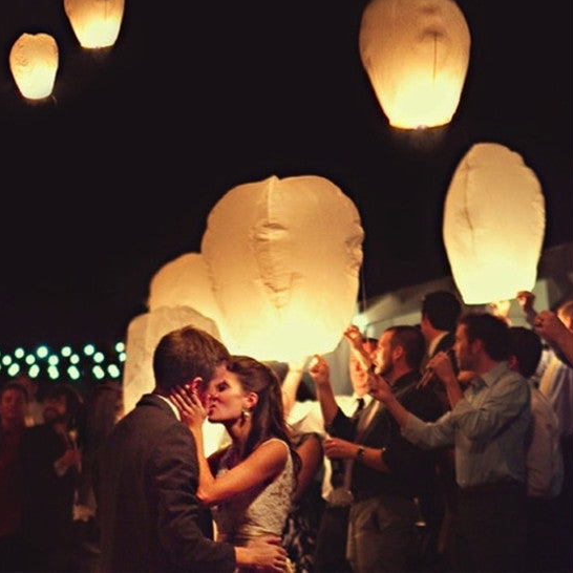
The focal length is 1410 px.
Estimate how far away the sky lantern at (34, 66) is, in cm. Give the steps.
Endpoints: (34, 34), (34, 101)
Actual size ≈ 37.4 cm
Size in pixels = 101 − 34 = 67 px
Distance from the camera = focal length × actual size ÷ size in pixels = 1410 × 37.4 ÷ 67 = 787.1 cm
